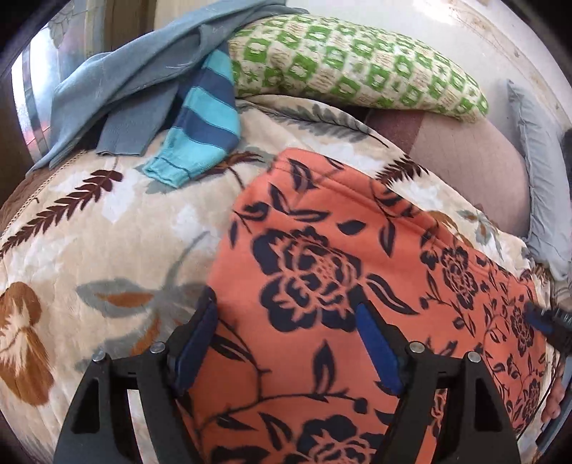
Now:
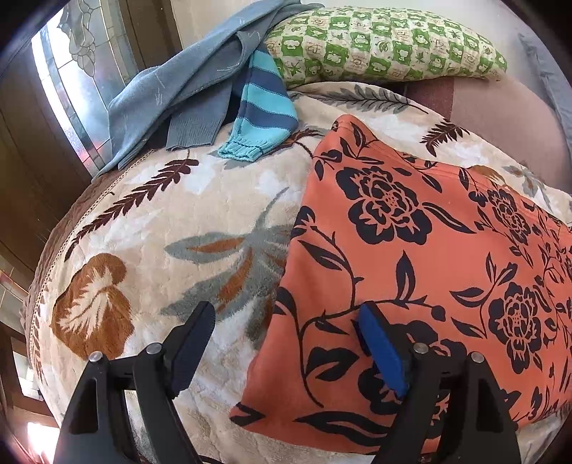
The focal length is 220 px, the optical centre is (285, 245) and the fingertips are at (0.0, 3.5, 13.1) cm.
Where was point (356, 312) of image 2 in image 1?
[263, 405]
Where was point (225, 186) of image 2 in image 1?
[141, 218]
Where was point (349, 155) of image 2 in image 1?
[280, 208]
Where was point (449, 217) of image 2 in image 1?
[392, 296]
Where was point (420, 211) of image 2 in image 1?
[359, 287]
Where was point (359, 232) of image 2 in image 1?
[271, 317]
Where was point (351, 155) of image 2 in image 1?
[283, 208]
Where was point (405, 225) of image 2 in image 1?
[335, 306]
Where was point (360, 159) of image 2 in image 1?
[294, 213]
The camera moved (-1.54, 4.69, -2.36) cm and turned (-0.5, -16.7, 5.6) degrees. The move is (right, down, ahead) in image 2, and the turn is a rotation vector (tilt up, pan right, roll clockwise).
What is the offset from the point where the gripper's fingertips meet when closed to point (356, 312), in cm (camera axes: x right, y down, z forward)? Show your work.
In image 1: (263, 405)
Lens distortion: too large to triangulate
Depth ≈ 11.5 cm
Right of the camera ≈ 4.0 cm
Down from the camera ≈ 3.8 cm
Offset = (right, down, depth) − fingertips = (4.0, 3.8, 11.5) − (0.0, 3.5, 13.1) = (4.0, 0.3, -1.6) cm
If I closed now, would that point be between the fingertips? maybe
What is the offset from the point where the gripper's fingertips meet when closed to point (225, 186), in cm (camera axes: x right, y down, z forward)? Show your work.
In image 1: (141, 218)
Lens distortion: large, but it mostly cancels out here
Corrected for the turn = (141, 218) rotated by (0.5, 16.7, -5.6) degrees = (218, 229)
Shift in y = 229 − 186 = 43 px
Pixels from centre = 229 − 245 = -16 px
Depth = (focal length × move down − pixels from centre × move ahead) ÷ shift = (220 × 4.69 − (-16) × (-2.36)) ÷ 43 = (1031.8 − 37.76) ÷ 43 = 994.04 ÷ 43 = 23.1 cm
Right of the camera ≈ -6.7 cm
Down from the camera ≈ -6.6 cm
Offset = (right, down, depth) − fingertips = (-6.7, -6.6, 23.1) − (0.0, 3.5, 13.1) = (-6.7, -10.1, 10.0) cm
If I closed now, would that point be between the fingertips? no
